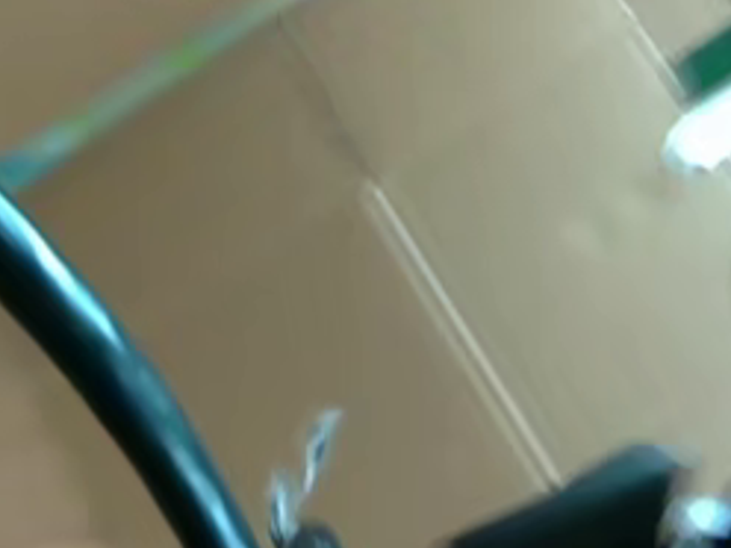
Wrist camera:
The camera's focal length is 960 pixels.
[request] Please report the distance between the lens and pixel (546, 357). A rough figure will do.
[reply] approx. 95 centimetres
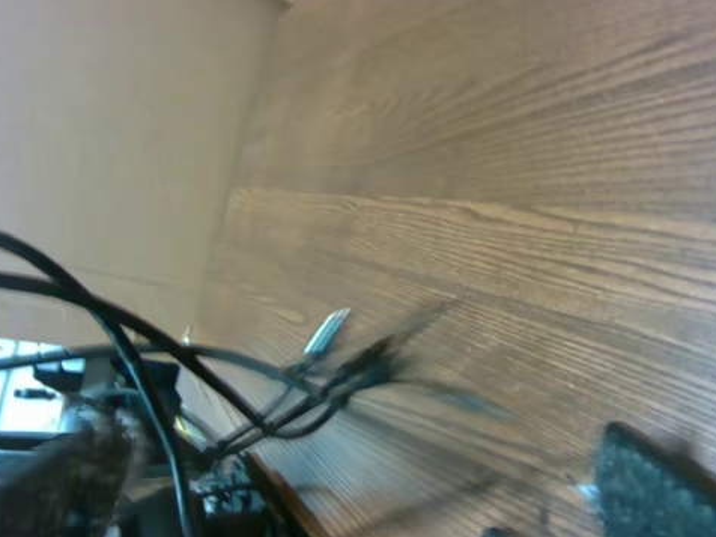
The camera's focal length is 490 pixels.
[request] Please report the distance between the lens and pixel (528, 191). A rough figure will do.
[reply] approx. 38 centimetres
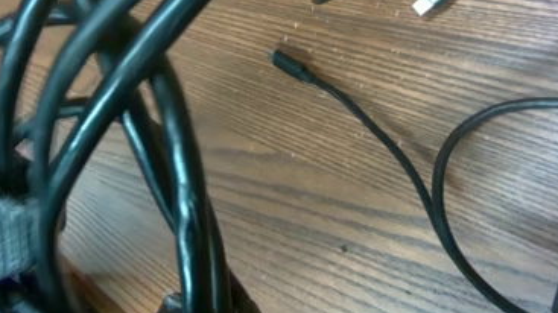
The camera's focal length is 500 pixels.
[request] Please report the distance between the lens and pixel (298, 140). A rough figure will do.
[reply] approx. 31 centimetres
